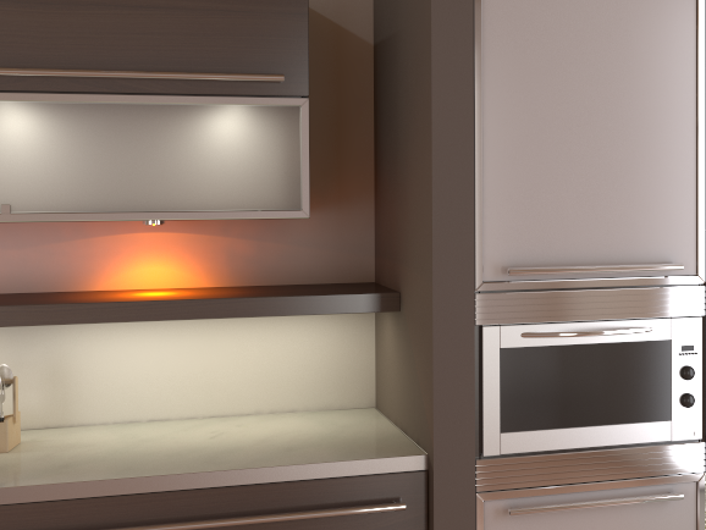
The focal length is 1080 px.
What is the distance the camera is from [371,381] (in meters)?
3.07

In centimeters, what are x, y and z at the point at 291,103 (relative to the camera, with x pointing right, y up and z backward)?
(-15, 40, -266)

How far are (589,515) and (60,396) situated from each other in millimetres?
1383

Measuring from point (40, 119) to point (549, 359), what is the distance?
4.28ft

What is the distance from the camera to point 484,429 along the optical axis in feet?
8.25

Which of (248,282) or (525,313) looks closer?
(525,313)

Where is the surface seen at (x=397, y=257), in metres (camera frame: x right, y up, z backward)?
(0.12, 0.02, -2.78)

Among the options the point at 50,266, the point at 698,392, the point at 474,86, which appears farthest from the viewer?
the point at 50,266

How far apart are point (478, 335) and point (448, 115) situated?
1.69ft

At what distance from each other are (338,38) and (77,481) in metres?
1.35

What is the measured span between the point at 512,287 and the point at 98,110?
105 cm

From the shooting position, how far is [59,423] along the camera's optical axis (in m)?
2.91

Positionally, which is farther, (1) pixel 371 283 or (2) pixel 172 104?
(1) pixel 371 283

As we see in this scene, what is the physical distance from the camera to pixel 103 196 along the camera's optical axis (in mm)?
2592

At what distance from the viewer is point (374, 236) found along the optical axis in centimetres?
304

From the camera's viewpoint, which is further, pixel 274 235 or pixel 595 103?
pixel 274 235

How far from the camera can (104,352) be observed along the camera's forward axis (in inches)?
115

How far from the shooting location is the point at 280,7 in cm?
264

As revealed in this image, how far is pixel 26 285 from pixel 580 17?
1.56 meters

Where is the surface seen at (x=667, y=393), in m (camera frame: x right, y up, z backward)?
(0.77, -0.31, -2.60)

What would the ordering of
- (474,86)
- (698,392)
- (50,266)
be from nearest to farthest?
1. (474,86)
2. (698,392)
3. (50,266)

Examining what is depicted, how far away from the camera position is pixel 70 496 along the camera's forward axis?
2.38 meters

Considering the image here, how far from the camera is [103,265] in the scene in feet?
9.53
